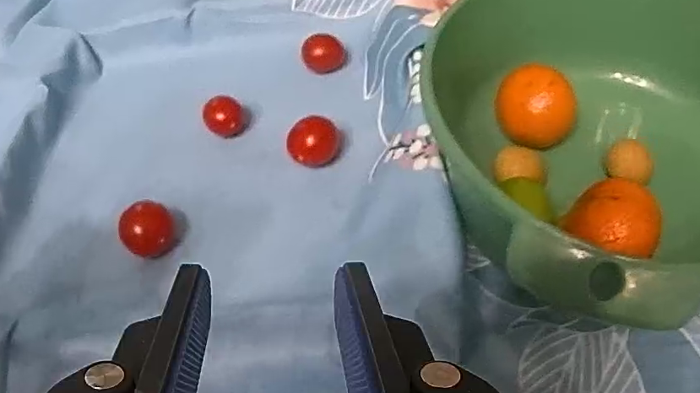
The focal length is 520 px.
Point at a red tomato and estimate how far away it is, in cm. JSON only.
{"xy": [145, 226], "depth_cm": 26.5}
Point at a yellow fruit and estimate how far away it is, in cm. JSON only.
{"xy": [516, 161], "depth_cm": 23.6}
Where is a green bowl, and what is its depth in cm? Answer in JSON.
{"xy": [666, 66], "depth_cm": 24.4}
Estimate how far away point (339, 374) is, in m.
0.192
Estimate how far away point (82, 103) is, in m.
0.397
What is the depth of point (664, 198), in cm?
21.6
